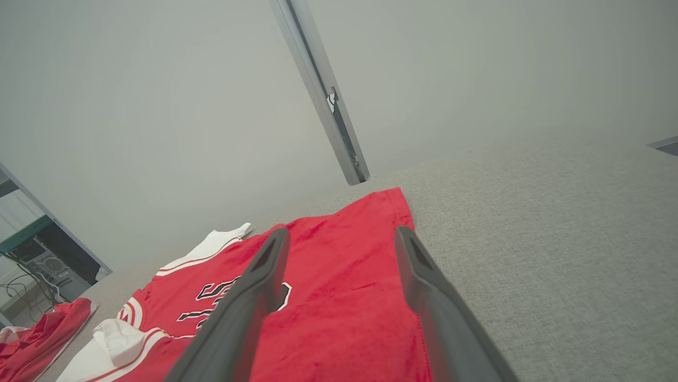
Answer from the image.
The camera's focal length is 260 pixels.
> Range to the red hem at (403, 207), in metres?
0.289 metres.
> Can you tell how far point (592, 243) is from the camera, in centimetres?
17.7 centimetres.
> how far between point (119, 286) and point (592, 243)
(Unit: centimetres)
66.9 centimetres.
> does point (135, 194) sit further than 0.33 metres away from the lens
Yes.
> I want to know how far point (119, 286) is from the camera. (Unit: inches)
18.7 inches.
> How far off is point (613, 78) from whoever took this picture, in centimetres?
55.2 centimetres.
